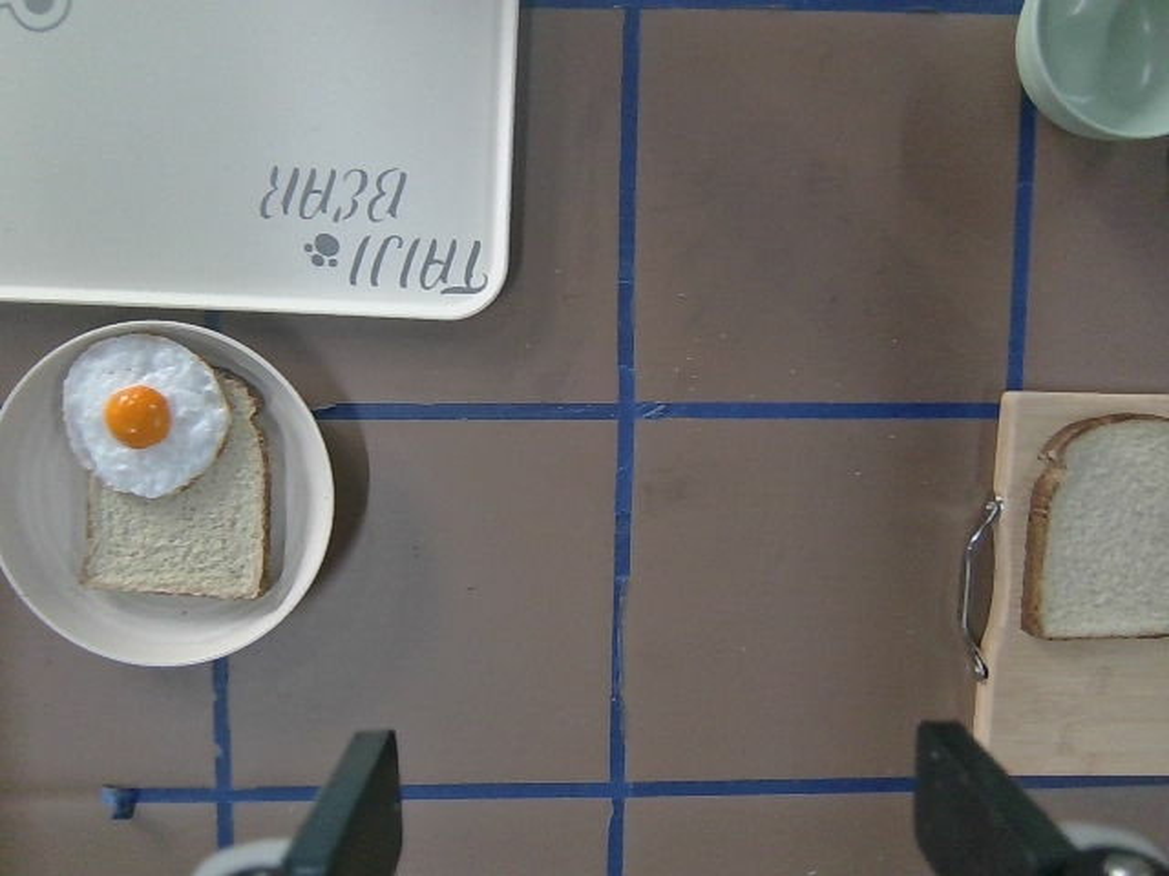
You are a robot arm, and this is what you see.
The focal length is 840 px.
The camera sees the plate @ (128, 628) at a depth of 473 millimetres.
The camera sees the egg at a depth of 447 millimetres.
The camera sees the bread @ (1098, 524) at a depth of 508 millimetres.
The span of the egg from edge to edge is 83 millimetres.
